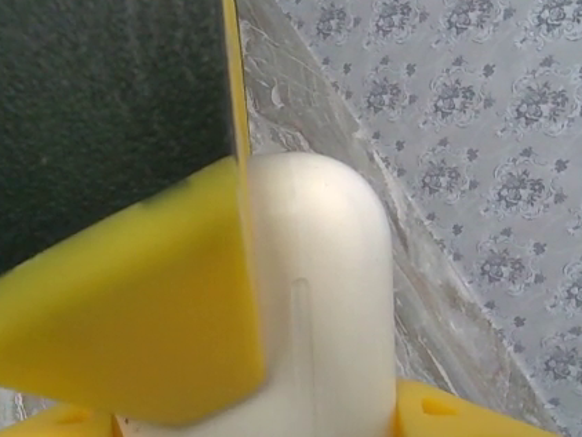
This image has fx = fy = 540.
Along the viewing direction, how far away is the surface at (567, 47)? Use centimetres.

50.0 cm

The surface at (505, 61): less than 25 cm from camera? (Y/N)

N

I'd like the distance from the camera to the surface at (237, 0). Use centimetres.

63.3 cm

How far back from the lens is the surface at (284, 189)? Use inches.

2.8 in

